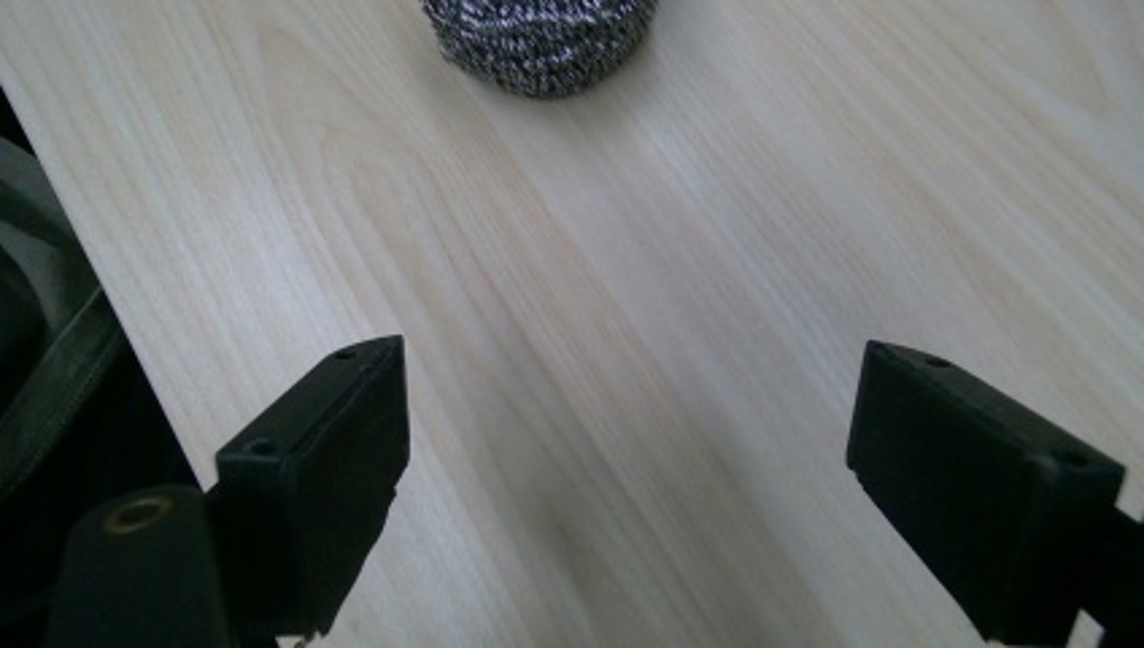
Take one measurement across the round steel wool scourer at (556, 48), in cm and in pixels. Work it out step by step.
Actual size ≈ 4.5 cm
Edges: (443, 48), (632, 48)
Size in the image = 632 - 443 = 189 px
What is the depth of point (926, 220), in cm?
14.2
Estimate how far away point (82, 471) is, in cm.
23.3
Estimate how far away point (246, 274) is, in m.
0.15
